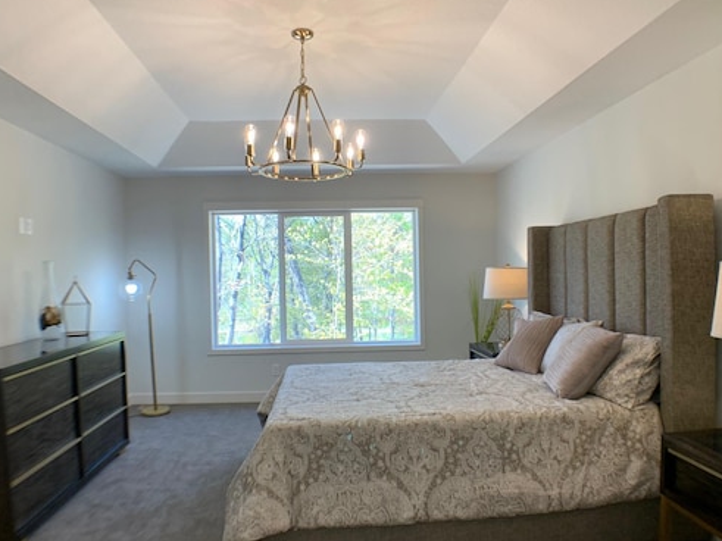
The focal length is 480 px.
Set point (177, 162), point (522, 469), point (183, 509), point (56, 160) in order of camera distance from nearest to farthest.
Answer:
point (522, 469) < point (183, 509) < point (56, 160) < point (177, 162)

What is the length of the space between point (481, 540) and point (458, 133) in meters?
3.16

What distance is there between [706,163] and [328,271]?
3.42 meters

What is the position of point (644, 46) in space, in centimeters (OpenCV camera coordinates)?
(131, -103, 228)

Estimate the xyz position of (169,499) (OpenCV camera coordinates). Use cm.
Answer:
(-119, 142, 289)

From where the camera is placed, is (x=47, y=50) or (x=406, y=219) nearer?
(x=47, y=50)

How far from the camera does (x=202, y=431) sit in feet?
13.3

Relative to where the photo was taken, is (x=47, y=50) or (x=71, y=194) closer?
(x=47, y=50)

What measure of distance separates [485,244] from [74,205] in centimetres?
390

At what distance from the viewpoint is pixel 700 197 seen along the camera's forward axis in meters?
2.27

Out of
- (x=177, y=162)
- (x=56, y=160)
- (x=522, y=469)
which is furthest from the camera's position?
(x=177, y=162)

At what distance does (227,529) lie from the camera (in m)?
2.02

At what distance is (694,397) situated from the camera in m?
2.25

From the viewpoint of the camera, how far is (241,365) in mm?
4926

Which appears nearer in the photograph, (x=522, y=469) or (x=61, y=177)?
(x=522, y=469)

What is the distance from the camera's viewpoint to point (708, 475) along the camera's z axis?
1.87m

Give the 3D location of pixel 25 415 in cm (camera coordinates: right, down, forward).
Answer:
(-179, 77, 248)

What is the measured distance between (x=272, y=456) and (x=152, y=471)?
1.72 meters

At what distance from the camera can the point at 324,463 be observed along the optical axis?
6.94 feet

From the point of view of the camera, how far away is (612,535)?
2.26 metres

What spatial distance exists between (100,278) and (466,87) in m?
3.54

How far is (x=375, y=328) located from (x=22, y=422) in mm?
3308

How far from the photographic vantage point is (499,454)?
217 centimetres
